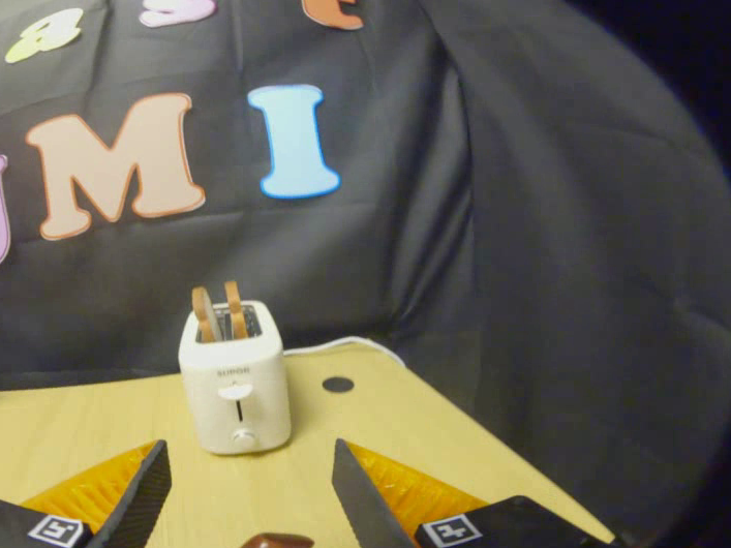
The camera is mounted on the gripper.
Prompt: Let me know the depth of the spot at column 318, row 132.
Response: 65.9 cm.

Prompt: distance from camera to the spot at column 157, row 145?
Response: 53.1 cm.

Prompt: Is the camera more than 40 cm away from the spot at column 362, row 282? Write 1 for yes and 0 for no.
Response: 1

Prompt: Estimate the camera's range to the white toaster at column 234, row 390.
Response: 31.8 cm.

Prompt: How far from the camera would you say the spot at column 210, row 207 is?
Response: 60.3 cm.

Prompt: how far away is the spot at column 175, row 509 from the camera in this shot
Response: 22.8 cm.

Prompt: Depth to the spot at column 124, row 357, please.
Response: 56.5 cm.

